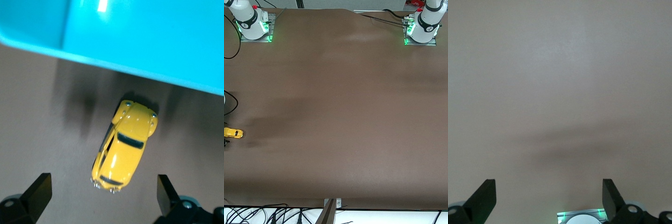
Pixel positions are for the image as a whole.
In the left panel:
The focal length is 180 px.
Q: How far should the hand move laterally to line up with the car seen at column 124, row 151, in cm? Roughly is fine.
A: right by 2
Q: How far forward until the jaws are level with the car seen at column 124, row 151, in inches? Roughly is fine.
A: 1
